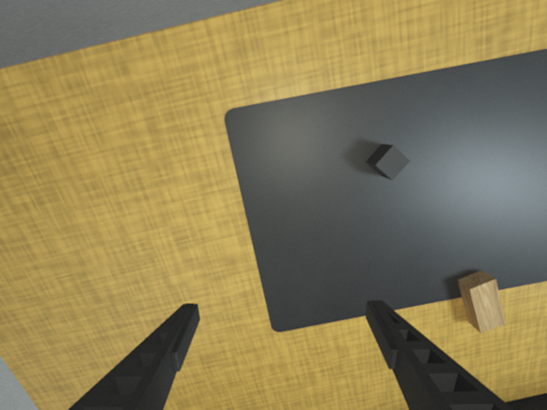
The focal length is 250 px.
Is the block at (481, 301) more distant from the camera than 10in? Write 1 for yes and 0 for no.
1
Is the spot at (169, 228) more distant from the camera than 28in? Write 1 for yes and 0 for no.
0
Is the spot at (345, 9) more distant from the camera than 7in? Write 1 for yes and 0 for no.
1
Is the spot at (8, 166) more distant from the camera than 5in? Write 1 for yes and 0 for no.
1
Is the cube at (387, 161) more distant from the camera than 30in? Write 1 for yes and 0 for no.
0
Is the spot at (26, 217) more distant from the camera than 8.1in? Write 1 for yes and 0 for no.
1
